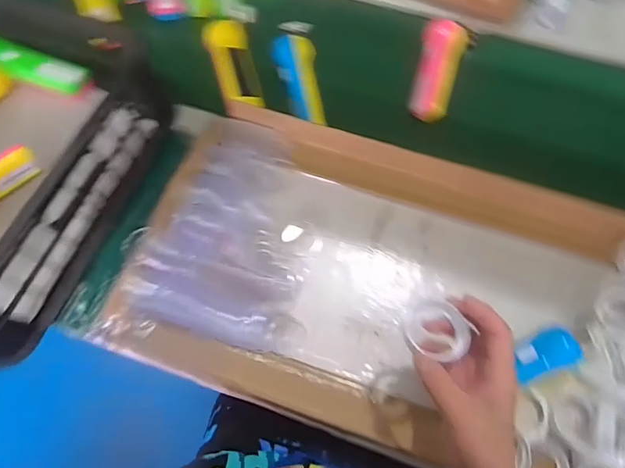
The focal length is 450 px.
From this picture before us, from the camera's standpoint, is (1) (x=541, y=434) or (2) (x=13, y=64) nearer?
(1) (x=541, y=434)

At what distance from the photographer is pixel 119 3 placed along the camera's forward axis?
2.301ft

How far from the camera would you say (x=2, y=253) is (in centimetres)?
42.6

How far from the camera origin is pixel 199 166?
570mm

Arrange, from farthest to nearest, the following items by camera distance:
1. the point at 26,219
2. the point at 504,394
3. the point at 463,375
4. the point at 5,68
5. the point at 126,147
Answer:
the point at 5,68 > the point at 126,147 > the point at 26,219 > the point at 463,375 > the point at 504,394

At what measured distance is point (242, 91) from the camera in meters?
0.623

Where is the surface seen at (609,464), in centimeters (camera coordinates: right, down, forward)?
(29.6, 22.9, 45.0)

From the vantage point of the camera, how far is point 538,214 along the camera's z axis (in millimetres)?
680

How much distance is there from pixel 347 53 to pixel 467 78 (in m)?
0.273

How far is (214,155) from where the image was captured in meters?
0.578

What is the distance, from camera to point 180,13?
0.703 metres

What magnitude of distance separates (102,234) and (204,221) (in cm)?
13.1

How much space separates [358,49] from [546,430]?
0.553 m

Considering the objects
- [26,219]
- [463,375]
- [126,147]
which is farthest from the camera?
[126,147]

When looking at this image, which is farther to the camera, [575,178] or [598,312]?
[575,178]

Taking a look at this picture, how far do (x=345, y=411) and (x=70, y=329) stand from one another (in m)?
0.334

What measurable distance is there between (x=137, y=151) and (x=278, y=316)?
286 millimetres

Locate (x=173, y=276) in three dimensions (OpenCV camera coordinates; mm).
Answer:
(-161, 48, 517)

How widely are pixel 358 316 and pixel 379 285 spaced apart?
0.044m

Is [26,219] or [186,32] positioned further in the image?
[186,32]

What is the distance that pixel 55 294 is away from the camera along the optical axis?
525 millimetres

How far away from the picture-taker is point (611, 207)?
60.1 centimetres

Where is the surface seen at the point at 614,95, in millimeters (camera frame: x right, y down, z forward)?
(423, -195, 613)
